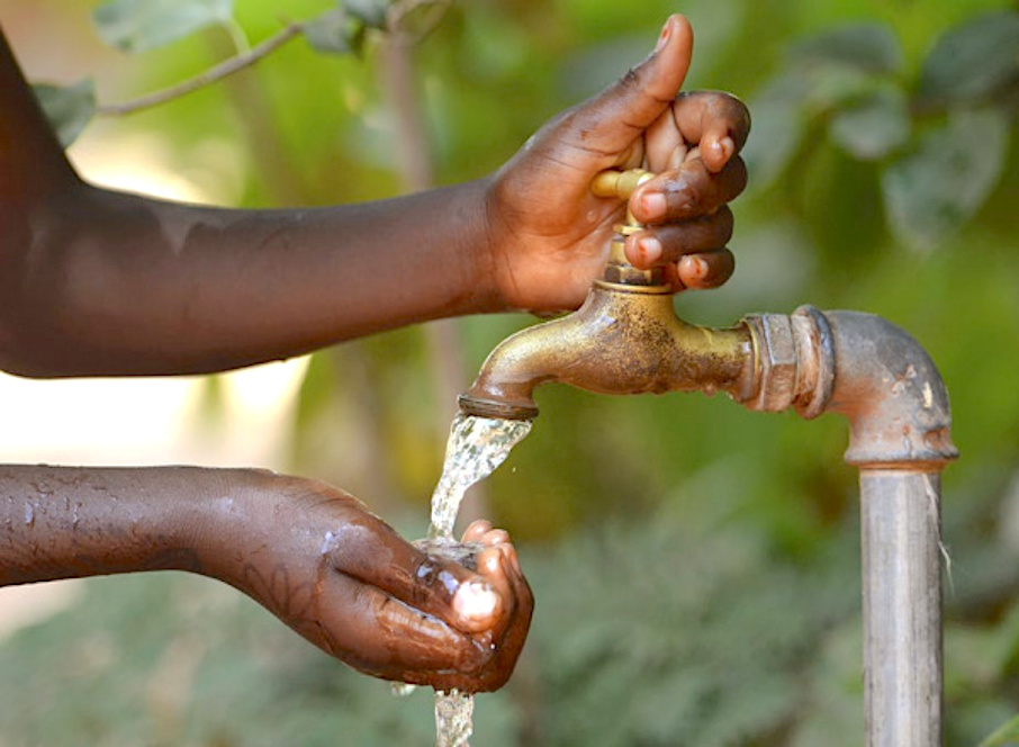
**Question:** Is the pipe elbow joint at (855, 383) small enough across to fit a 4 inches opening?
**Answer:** yes

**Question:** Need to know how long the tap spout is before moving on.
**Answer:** around 3.6 inches

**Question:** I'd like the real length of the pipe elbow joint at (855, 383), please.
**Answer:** around 3.0 inches

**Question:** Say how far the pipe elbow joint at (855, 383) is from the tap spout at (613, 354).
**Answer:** around 3.2 inches

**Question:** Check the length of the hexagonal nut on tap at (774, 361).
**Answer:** around 1.2 inches

